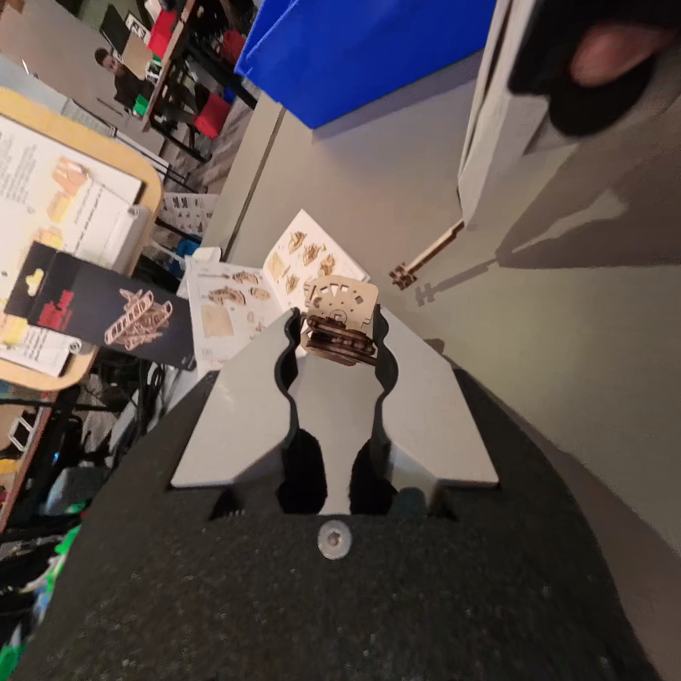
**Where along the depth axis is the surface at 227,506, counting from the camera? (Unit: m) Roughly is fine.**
0.06 meters

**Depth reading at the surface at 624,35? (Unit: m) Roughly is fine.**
0.08 meters

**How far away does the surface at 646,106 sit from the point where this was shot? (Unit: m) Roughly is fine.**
0.10 meters

